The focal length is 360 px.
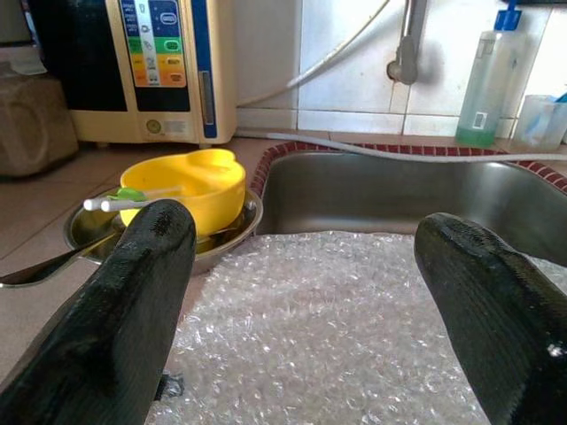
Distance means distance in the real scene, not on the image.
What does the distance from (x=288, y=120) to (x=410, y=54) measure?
0.750ft

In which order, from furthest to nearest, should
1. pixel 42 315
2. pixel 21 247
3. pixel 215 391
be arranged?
pixel 21 247 → pixel 42 315 → pixel 215 391

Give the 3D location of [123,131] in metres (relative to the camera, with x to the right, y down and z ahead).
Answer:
(-0.228, -0.112, 0.494)

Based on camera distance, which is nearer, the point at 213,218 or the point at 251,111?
the point at 213,218

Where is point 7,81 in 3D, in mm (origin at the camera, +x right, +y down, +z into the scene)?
(-306, -143, 387)

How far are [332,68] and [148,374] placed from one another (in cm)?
61.1

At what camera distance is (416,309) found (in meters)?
0.22

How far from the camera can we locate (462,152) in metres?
0.58

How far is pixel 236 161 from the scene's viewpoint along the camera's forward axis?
35.8 cm

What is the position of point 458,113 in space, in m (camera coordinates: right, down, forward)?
(0.305, -0.176, 0.632)

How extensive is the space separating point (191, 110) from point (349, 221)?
1.051ft

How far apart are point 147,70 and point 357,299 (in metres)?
0.40

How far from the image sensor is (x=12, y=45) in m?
0.41

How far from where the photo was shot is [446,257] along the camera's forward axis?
8.8 centimetres

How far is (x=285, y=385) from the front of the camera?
0.591ft

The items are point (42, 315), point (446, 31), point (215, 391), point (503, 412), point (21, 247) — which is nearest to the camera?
point (503, 412)

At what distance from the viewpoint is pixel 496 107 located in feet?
1.85

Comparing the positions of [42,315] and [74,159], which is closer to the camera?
[42,315]

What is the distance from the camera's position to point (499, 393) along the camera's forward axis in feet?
0.22

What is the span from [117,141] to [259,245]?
335mm

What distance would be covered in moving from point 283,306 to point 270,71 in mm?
493

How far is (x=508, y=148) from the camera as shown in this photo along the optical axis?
596 millimetres

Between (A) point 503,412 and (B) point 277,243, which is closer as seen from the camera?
(A) point 503,412
